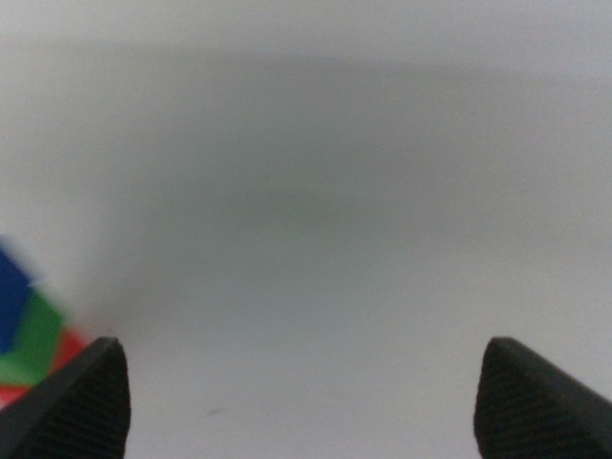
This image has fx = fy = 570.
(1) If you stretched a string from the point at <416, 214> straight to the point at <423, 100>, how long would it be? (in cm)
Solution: 13.6 cm
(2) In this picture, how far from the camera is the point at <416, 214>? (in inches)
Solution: 19.7 in
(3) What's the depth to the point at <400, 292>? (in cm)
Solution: 45.9 cm
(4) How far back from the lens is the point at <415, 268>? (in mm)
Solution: 471 mm
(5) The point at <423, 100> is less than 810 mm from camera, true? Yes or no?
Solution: yes
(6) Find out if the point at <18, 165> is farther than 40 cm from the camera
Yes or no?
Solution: yes
